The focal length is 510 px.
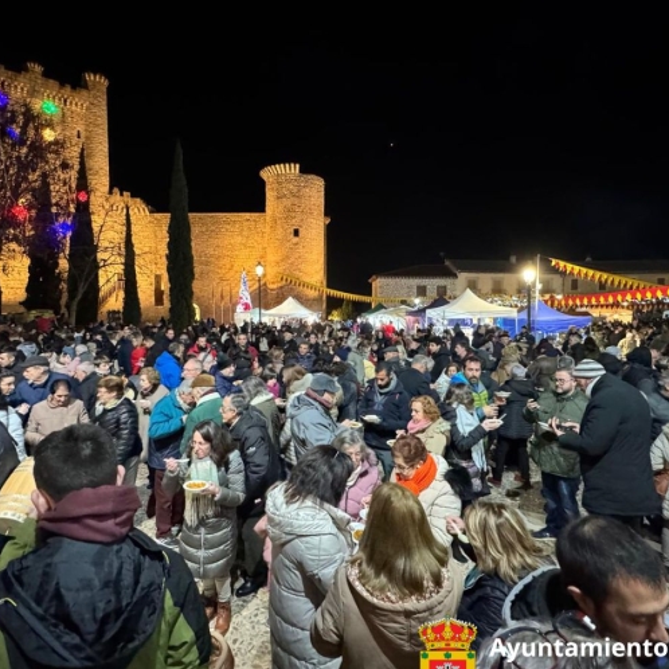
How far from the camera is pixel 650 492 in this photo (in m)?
3.45

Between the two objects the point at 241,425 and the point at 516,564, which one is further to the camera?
the point at 241,425

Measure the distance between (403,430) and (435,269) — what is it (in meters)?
40.2

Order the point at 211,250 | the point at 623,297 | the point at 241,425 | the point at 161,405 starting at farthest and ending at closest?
the point at 211,250 > the point at 623,297 > the point at 161,405 > the point at 241,425

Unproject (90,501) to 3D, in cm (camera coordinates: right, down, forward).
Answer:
(-64, 44, 133)

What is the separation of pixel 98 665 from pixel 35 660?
0.14 m

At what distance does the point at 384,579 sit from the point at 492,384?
4.87m

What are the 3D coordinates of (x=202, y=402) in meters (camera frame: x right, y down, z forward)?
(-1.06, 0.54, 4.06)

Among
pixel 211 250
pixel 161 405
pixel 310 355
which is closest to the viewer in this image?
pixel 161 405

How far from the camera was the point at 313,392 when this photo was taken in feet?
13.1

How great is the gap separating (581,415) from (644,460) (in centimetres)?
79

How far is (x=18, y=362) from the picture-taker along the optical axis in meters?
7.09

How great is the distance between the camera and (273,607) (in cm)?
225

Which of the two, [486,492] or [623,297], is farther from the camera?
[623,297]

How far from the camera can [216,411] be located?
3.97 metres

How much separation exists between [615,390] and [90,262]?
2609 cm

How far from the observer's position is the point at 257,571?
12.5 ft

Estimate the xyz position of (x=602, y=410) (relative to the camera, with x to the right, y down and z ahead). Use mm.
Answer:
(1773, 500, 3419)

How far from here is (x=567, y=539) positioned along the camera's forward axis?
4.37ft

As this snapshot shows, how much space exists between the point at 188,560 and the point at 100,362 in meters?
3.63

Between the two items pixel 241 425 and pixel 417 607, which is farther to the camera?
pixel 241 425

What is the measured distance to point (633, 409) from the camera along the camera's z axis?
341cm

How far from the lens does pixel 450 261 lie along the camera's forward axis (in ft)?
147
